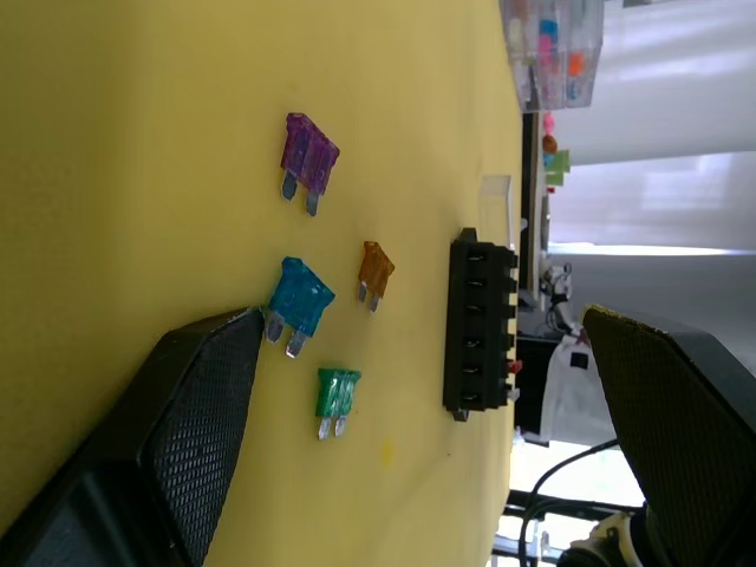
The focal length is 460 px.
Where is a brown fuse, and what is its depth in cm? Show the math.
Position in the image: (375, 271)
Endpoints: (369, 310), (380, 247)
Span in pixels = √((380 − 369)² + (310 − 247)²) = 64 px
True span ≈ 2.1 cm
Distance from the camera = focal length × true span / span in pixels = 460 × 2.1 / 64 = 15.1 cm
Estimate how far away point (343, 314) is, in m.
0.136
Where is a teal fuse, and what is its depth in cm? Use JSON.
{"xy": [298, 302], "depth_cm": 10.8}
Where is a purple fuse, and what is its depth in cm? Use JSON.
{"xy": [307, 155], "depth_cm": 10.9}
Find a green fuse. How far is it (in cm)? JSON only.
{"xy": [337, 396], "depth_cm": 12.7}
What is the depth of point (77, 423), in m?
0.060
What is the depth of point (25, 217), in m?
0.054
